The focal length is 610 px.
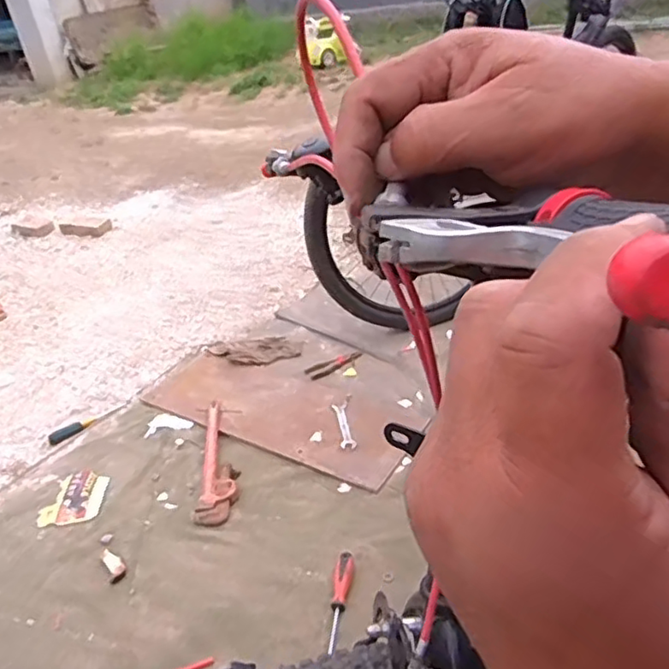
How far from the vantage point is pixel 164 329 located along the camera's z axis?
2.038 metres

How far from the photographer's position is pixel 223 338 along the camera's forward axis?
1937mm

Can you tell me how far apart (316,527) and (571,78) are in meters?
1.121

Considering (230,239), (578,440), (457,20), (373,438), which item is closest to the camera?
(578,440)

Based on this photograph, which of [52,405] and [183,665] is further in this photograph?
[52,405]

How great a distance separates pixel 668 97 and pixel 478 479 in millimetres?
180

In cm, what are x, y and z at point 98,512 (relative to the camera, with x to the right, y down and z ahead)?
(-50.7, 38.2, 131.7)

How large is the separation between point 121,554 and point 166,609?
6.66 inches

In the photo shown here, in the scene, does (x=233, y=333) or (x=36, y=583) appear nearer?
(x=36, y=583)

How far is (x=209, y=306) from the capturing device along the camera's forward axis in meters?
2.141

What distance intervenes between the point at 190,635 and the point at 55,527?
425 mm

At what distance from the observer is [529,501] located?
0.401ft

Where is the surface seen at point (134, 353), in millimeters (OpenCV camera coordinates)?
(-627, 60, 1924)

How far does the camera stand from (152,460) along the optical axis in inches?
56.70

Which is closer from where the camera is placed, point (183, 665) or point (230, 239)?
point (183, 665)

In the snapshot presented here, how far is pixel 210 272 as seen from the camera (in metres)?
2.375

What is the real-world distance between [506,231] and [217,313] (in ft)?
6.418

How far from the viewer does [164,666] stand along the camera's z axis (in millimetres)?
1015

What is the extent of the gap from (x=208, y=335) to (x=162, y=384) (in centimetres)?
27.8

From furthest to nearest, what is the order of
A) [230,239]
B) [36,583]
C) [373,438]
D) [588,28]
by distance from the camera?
[230,239]
[588,28]
[373,438]
[36,583]

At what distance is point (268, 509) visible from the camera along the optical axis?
128.0 centimetres

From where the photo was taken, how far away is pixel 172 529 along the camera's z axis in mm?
1258

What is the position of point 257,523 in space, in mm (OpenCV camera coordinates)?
(-156, 385, 1245)
